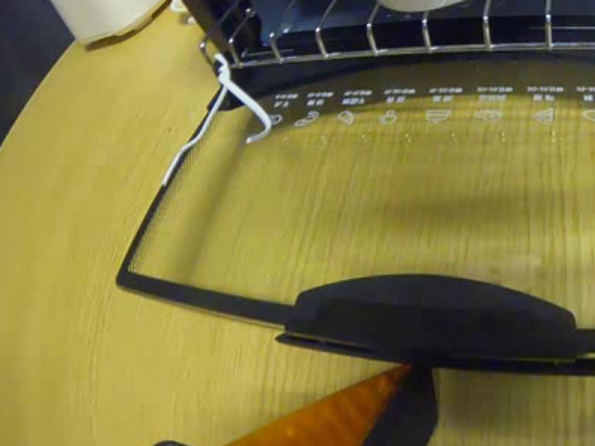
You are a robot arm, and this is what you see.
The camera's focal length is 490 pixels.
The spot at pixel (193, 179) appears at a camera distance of 0.27 metres.
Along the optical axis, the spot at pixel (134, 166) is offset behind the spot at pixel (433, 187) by 0.11 metres.
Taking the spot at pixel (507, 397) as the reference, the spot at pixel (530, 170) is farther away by 0.03 metres.
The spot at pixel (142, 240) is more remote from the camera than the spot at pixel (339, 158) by 0.03 metres.
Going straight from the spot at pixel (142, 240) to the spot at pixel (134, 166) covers 0.07 metres.
